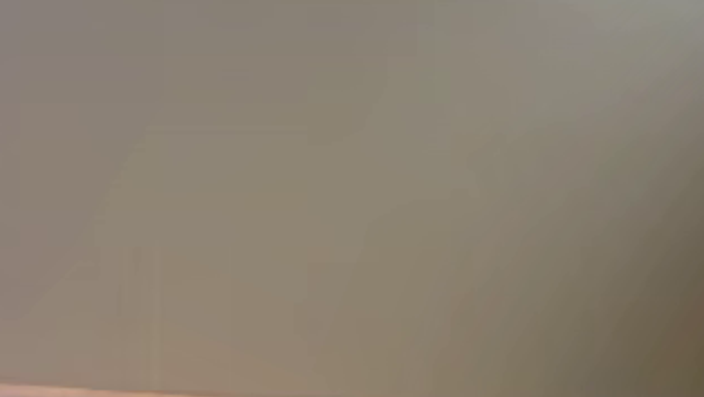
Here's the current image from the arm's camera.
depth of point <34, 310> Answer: 0.701 metres
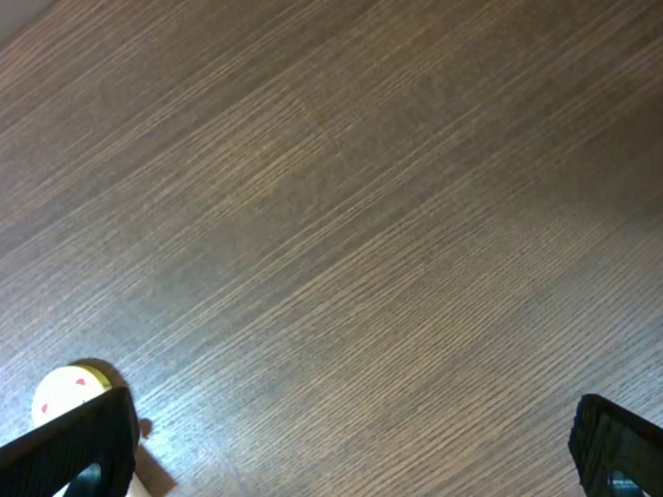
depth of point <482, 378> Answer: 0.257 metres
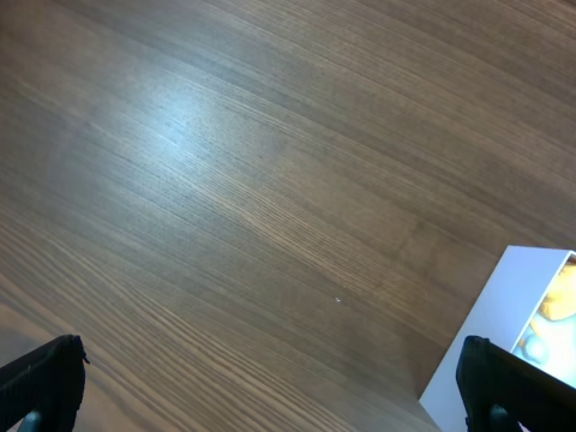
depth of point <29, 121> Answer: 0.430 metres
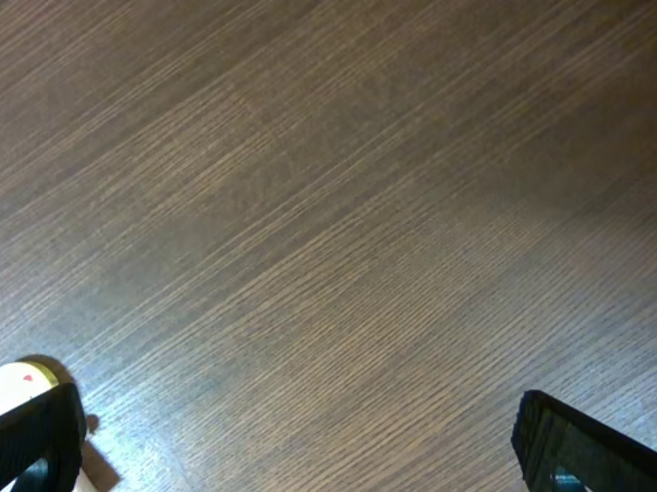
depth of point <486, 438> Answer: 0.262 metres
